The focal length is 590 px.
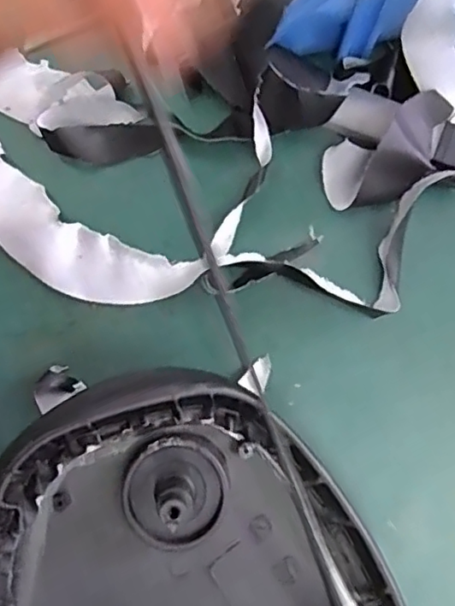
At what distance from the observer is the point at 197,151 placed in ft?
1.04

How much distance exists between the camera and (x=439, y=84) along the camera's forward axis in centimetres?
32.2

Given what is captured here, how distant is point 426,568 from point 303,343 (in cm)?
11.9

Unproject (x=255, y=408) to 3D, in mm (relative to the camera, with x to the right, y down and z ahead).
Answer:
(11, 41, 243)

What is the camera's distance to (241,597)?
0.816 feet

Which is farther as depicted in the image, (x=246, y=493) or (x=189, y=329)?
(x=189, y=329)

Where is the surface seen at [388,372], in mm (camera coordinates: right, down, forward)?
(82, 34, 307)

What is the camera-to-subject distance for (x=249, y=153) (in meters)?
0.32

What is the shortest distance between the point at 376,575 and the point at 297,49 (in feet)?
0.85

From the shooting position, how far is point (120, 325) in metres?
0.31

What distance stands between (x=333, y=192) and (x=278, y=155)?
36 millimetres

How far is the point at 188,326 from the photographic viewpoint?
0.31 metres

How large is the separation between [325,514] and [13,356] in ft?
0.56

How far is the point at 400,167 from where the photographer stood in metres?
0.30

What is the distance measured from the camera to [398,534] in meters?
0.30

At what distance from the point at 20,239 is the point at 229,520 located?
0.568 ft

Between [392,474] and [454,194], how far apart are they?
0.489 feet

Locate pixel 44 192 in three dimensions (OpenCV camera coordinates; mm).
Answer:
(-99, -61, 313)

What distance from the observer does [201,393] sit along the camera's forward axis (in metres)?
0.23
